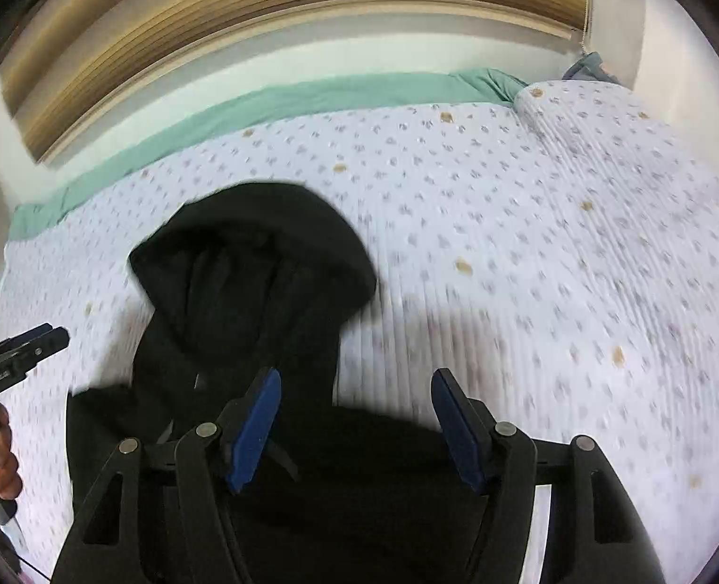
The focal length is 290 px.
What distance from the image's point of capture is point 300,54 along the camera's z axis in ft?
1.27

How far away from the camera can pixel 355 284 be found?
0.27 metres

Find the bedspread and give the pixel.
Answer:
(522, 247)

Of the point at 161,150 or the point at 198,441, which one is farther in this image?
the point at 161,150

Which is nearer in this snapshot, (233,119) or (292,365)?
(292,365)

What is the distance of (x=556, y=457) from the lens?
5.8 centimetres

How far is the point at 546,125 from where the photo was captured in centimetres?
31.4

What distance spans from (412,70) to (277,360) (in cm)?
54.3

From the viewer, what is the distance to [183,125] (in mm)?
464

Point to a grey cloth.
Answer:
(589, 68)

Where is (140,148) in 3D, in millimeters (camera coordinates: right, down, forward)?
(-513, -344, 471)

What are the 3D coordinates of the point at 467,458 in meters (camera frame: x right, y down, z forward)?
(0.032, 0.048, 0.069)

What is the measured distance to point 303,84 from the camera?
17.49 inches

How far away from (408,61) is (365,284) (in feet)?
1.49

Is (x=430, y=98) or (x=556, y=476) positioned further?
(x=430, y=98)

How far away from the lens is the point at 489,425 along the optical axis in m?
0.07

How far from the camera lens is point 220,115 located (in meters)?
0.47

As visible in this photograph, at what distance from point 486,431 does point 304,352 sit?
0.20 meters

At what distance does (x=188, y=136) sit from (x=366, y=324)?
0.57 metres
